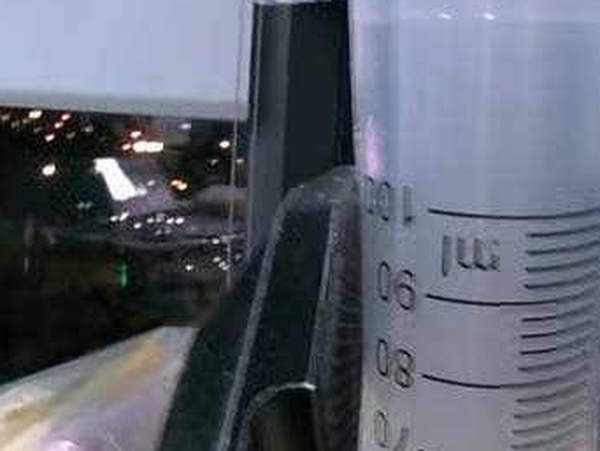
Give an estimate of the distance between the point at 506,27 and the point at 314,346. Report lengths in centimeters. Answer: The distance is about 4 centimeters.
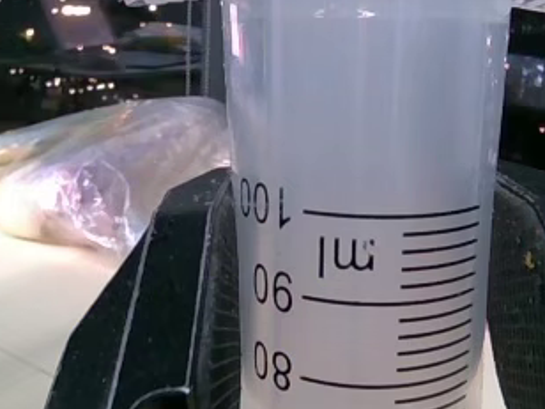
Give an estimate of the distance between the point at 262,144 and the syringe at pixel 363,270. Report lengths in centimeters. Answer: The distance is about 2 centimeters.
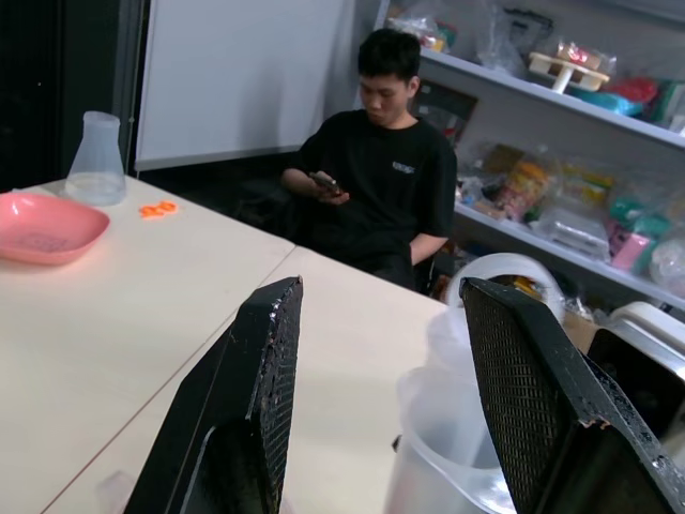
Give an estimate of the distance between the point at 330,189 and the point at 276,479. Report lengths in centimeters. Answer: The distance is about 104 centimeters.
